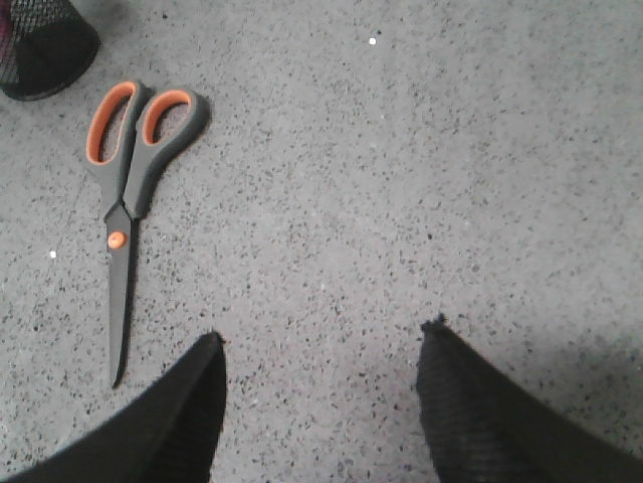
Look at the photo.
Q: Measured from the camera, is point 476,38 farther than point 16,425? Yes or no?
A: yes
